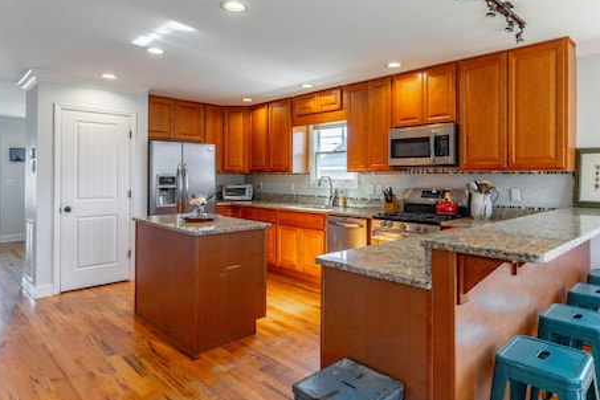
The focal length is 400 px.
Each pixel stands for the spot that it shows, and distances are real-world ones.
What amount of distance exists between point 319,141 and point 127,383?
139 inches

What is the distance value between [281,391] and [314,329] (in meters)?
0.96

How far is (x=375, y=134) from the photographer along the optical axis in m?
4.16

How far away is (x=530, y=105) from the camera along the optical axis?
3.00 meters

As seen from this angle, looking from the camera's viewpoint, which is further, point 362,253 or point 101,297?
point 101,297

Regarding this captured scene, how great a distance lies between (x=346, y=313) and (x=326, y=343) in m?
0.20

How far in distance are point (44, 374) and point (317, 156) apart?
11.7ft

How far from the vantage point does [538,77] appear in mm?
2961

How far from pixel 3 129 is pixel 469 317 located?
8.73 m

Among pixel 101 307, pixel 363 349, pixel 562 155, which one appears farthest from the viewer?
pixel 101 307

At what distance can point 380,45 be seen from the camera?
3.12 m

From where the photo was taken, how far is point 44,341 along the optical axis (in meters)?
3.18

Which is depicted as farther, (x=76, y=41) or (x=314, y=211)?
(x=314, y=211)

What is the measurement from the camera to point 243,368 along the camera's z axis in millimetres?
2677

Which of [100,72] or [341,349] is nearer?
[341,349]

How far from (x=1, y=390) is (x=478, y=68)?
3.97 metres

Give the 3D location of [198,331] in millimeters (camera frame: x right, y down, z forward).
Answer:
(-690, 900, 2872)

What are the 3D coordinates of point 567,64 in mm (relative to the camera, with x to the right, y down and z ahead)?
(1983, -1005, 2831)

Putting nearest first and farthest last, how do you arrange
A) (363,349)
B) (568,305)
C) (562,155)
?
(363,349) < (568,305) < (562,155)

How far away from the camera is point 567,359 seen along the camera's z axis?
4.83ft

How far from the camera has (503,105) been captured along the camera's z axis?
10.3 ft

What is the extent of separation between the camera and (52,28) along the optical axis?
2.88m

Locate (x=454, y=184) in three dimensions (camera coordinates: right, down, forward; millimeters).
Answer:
(1526, -151, 3871)
